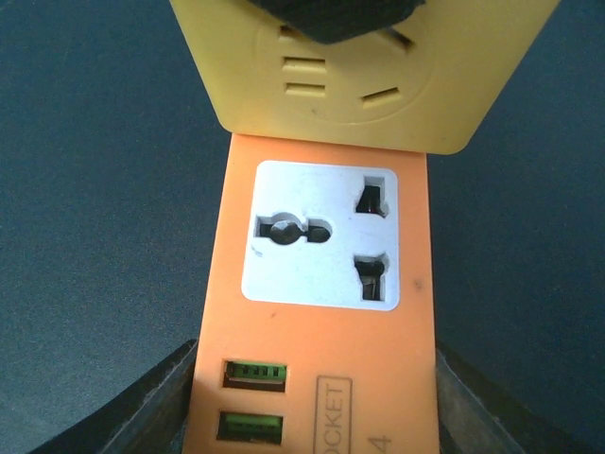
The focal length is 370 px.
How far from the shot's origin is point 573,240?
114 mm

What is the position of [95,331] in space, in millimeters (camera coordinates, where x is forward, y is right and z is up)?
(110, -61, -31)

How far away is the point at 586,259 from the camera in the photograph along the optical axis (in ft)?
0.364

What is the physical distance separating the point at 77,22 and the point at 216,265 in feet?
0.526

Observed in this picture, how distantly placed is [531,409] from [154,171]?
0.449 feet

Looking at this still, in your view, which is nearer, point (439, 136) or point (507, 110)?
point (439, 136)

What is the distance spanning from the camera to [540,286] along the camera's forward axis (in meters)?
0.109

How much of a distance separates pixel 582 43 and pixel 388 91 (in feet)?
0.441

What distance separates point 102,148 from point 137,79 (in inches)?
1.37

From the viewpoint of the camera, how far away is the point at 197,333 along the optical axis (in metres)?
0.108

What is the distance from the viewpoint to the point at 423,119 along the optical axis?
0.236 feet

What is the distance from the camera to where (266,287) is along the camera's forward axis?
0.077 m

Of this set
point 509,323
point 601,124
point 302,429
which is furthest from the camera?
point 601,124

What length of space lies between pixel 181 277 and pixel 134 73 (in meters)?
0.094

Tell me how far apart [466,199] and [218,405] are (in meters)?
0.097

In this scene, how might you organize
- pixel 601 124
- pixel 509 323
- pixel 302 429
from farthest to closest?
pixel 601 124 > pixel 509 323 > pixel 302 429

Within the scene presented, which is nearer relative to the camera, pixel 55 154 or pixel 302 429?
pixel 302 429

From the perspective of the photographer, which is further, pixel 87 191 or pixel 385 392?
pixel 87 191

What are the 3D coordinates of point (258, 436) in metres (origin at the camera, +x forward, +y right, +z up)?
(0.070, -0.008, -0.040)

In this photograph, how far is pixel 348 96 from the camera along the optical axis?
0.069 m

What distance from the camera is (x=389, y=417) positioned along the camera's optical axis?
2.74 inches

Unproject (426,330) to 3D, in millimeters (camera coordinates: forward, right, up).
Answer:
(75, 26, -21)

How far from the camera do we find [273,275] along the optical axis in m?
0.078
